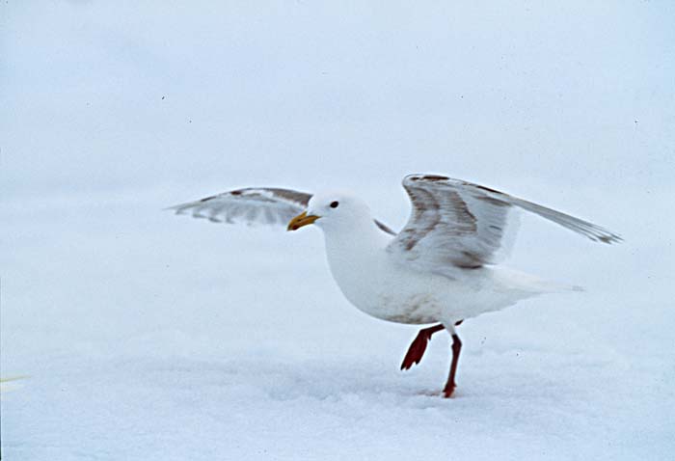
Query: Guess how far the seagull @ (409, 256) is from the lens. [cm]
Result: approximately 224.6 centimetres
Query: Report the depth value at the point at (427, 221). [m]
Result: approximately 2.209 metres
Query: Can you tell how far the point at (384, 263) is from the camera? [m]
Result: approximately 2.244 metres
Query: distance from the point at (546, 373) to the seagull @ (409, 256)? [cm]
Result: approximately 29.8 centimetres
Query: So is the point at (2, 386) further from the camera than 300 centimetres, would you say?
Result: nope
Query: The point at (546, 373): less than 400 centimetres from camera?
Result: yep
